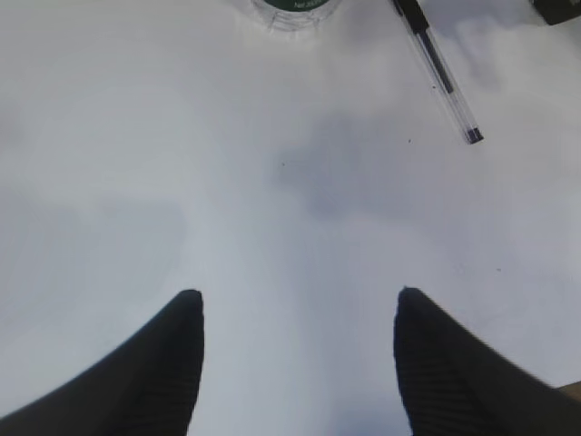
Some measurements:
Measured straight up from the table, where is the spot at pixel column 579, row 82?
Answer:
Approximately 0.000 metres.
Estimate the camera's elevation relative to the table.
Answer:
Approximately 0.282 metres.
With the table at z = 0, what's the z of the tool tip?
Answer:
Approximately 0.159 metres.
